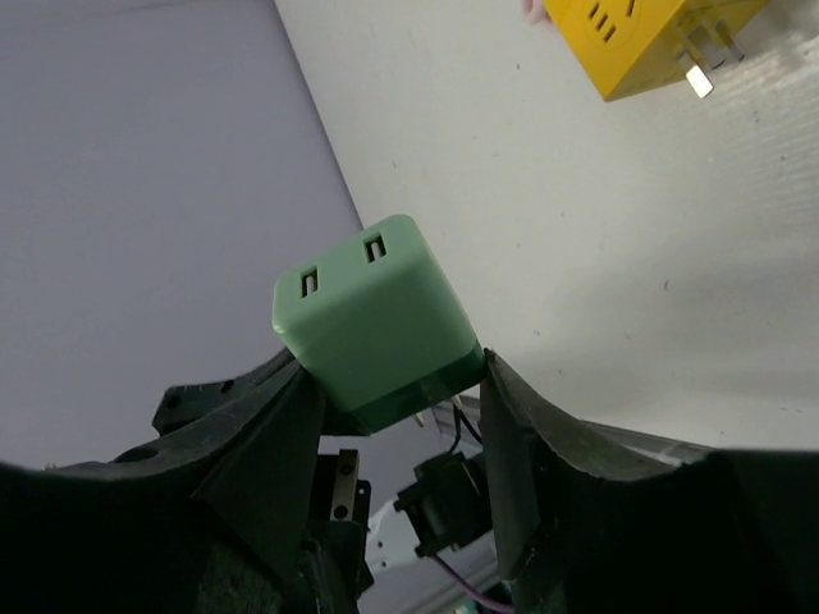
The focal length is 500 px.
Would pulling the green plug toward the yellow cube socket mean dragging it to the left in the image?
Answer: no
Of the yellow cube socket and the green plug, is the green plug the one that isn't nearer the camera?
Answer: no
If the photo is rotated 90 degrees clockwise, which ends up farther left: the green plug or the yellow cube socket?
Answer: the green plug
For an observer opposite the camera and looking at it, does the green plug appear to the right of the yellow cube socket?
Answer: yes
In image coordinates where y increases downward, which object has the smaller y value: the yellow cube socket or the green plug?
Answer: the yellow cube socket
